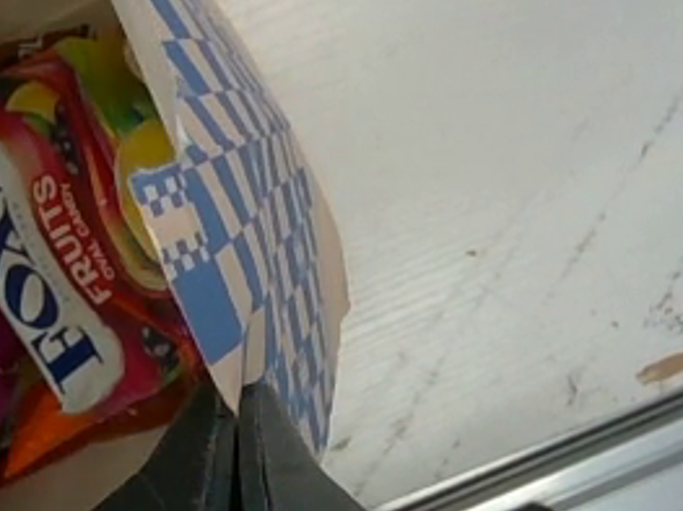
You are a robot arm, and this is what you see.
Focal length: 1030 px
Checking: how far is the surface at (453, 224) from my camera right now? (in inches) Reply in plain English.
From the lens, the surface at (453, 224) is about 17.3 inches away.

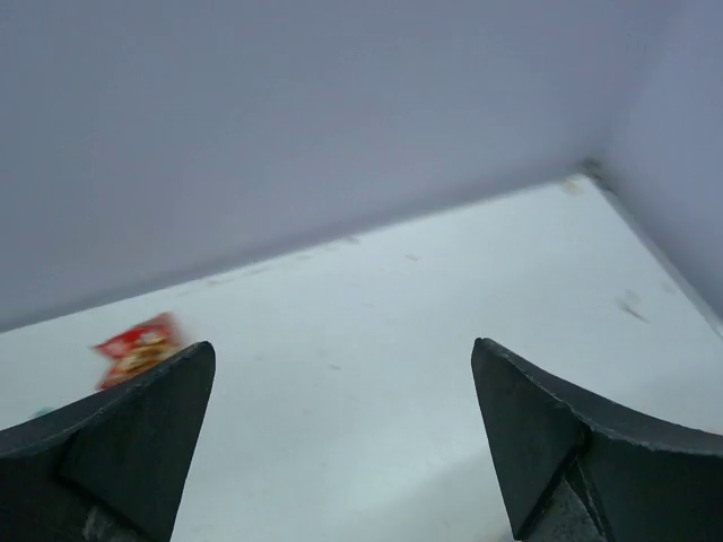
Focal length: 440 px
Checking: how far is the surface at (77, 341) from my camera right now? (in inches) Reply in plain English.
From the lens, the surface at (77, 341) is about 24.8 inches away.

